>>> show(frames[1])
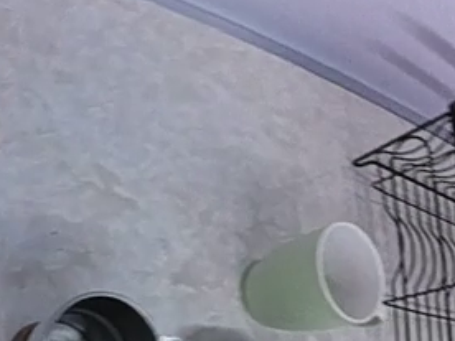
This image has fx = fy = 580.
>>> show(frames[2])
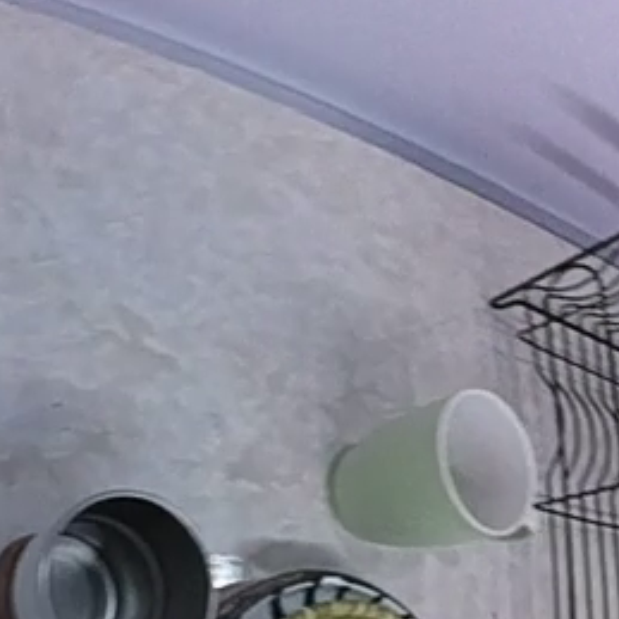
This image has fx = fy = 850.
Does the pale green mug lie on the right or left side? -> Right
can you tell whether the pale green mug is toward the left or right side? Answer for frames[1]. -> Right
